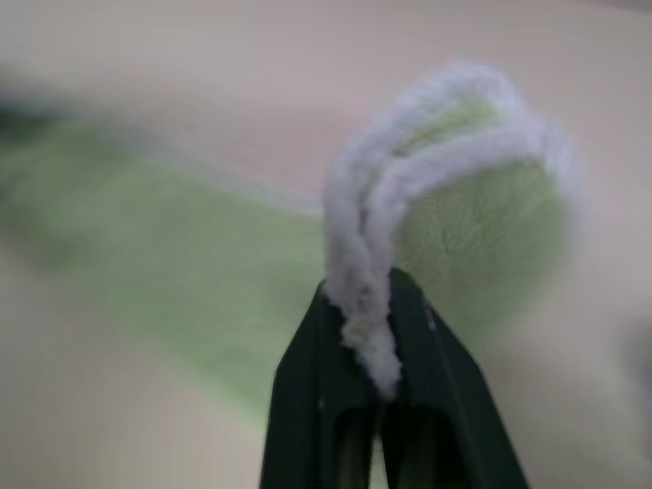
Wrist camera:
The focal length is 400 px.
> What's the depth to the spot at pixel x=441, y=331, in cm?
6.7 cm.
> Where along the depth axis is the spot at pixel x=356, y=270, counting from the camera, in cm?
7.1 cm.
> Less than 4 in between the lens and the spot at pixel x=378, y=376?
Yes.
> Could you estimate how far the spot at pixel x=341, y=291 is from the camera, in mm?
69 mm.
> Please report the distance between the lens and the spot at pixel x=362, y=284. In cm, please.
6.9 cm.
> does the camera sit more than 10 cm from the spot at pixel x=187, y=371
Yes.
